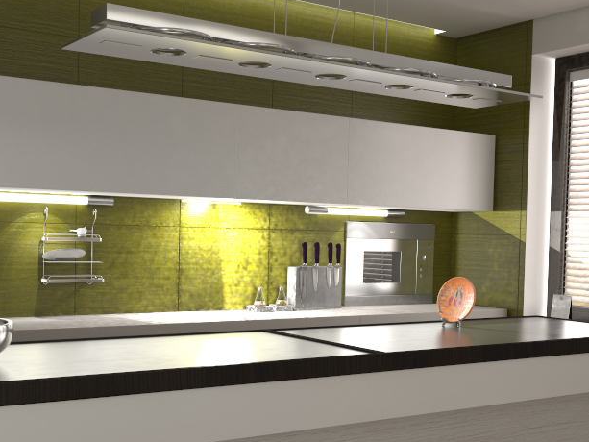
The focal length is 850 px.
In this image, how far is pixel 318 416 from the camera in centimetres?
234

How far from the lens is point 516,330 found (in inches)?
128

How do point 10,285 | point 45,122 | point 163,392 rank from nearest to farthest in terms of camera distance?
1. point 163,392
2. point 45,122
3. point 10,285

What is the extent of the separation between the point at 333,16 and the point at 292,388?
284 centimetres

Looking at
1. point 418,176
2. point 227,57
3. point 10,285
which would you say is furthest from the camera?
point 418,176

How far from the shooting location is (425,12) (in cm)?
459

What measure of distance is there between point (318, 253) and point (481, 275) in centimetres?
112

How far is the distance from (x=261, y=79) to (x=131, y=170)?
41.8 inches

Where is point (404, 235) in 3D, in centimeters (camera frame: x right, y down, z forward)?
(64, 9, 493)

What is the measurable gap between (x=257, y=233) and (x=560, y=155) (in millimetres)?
1742

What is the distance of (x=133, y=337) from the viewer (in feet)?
8.89

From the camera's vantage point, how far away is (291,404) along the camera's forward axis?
2287 millimetres

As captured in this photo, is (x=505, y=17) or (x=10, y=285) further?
(x=505, y=17)

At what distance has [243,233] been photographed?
170 inches

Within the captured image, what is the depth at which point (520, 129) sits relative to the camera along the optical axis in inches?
188

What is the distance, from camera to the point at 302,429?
2306mm

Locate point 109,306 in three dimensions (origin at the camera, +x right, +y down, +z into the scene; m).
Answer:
(-0.86, 0.39, 3.91)

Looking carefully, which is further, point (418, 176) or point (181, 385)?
point (418, 176)

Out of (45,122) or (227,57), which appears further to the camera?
(45,122)

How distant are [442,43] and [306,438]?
318 centimetres

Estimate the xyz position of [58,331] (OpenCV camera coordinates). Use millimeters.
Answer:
(-925, 430, 3295)

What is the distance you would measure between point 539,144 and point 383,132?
3.16 ft

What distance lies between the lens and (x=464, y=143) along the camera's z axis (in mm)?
4753
